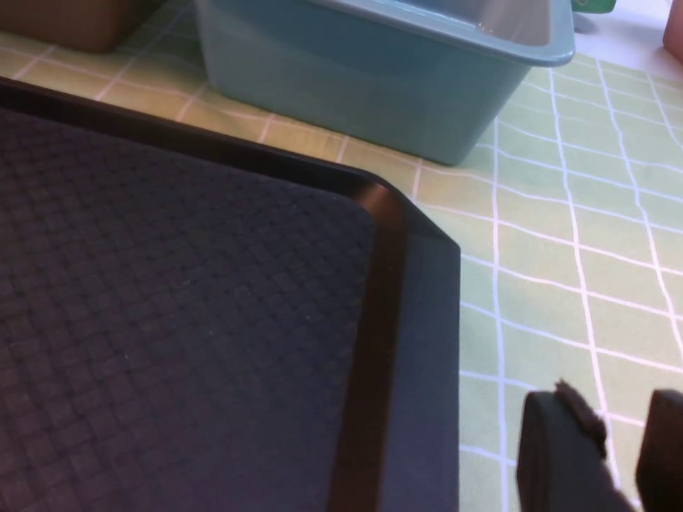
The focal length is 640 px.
What depth does the camera see the spot at pixel (65, 129) at, in cm? Format: JSON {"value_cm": 35}
When you look at this picture and think about how far things are from the camera, which would you say is nearer, the spot at pixel (437, 387) or the spot at pixel (269, 141)? Format: JSON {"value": "spot at pixel (437, 387)"}
Which one's further back, the spot at pixel (253, 266) or the spot at pixel (76, 465)? Format: JSON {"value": "spot at pixel (253, 266)"}
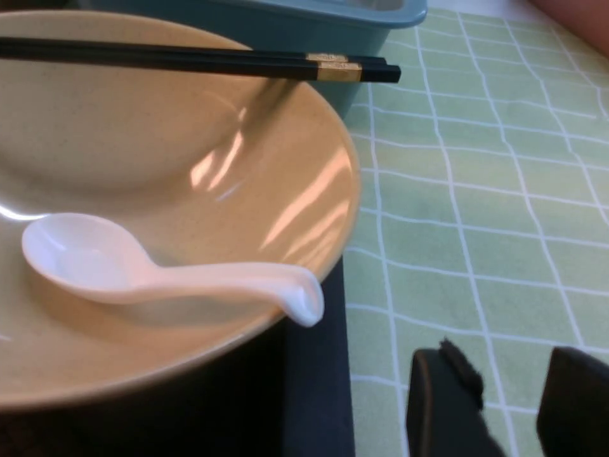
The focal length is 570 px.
What depth does the camera see the spot at pixel (246, 52) at, in cm? Format: JSON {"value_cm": 25}
When you look at this picture and think about how far things are from the camera, which would you say is nearer, the spot at pixel (397, 228) or the spot at pixel (585, 348)? Format: JSON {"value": "spot at pixel (585, 348)"}
Which one's further back, the spot at pixel (179, 159) or the spot at pixel (283, 339)? Format: JSON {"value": "spot at pixel (179, 159)"}
